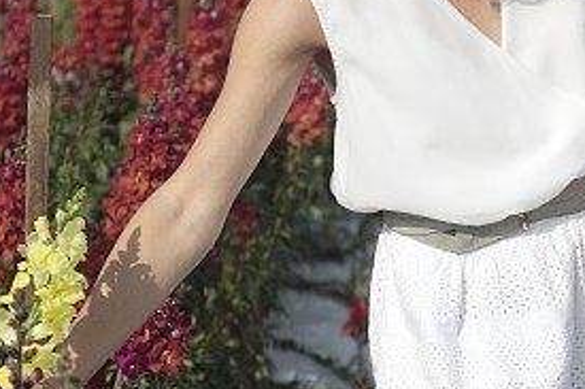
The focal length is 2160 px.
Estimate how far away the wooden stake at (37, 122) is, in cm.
236.5
